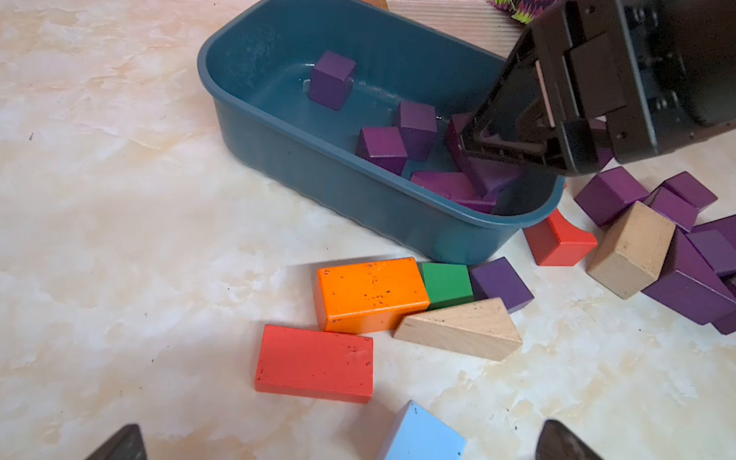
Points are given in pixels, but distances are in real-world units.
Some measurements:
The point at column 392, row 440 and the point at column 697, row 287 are 22 cm apart.
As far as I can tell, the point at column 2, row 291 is 20 cm from the camera.
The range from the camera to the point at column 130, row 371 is 19 cm.
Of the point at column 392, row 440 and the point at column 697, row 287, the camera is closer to the point at column 392, row 440.
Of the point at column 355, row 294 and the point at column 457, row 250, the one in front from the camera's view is the point at column 355, row 294.
